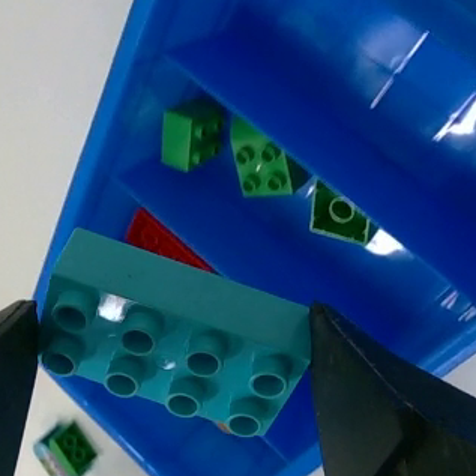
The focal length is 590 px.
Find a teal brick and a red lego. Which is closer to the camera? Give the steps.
Teal brick: at (179, 337), depth ≈ 13.4 cm
Red lego: at (146, 234), depth ≈ 39.3 cm
Depths: 13.4 < 39.3
Closer: teal brick
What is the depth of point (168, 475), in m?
0.402
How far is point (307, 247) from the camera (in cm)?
34.2
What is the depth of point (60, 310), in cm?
13.6
